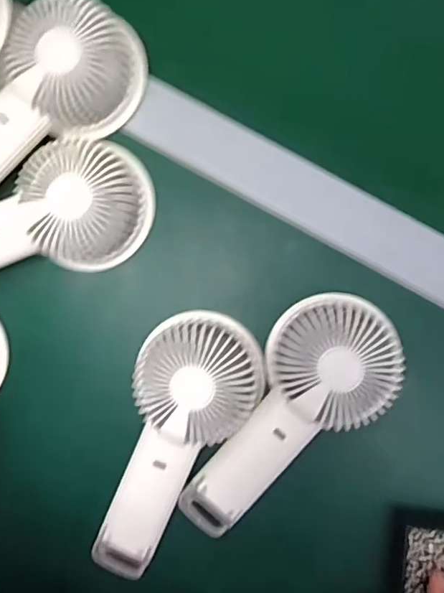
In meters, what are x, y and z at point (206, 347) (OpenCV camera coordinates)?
(-0.010, 0.032, 0.308)

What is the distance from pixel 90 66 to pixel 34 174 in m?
0.077

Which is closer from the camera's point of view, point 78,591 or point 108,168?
point 108,168

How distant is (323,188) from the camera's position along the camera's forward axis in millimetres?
329

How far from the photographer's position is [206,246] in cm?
34.7

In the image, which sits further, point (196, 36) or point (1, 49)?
point (196, 36)

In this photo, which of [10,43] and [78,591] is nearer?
[10,43]

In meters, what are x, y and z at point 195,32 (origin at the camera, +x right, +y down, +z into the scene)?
(-0.027, -0.273, 0.498)

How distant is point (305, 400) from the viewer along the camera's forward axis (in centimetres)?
30.5

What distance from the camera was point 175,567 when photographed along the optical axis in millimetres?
358

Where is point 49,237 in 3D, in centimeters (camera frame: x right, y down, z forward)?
(-11.2, -3.9, 31.4)

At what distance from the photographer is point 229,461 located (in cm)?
31.6

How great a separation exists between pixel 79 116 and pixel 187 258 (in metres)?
0.119

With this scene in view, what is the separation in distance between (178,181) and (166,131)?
3.7cm

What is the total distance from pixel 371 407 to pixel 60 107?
0.276 meters

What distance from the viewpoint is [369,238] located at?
33.2 centimetres

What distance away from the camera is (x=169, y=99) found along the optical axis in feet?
1.125

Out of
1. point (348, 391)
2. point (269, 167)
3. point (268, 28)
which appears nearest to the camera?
point (348, 391)

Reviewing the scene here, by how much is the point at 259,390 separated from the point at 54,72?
0.249 metres

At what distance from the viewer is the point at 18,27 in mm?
308

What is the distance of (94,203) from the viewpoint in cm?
30.9

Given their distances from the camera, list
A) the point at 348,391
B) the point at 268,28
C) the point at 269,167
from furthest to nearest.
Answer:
the point at 268,28
the point at 269,167
the point at 348,391
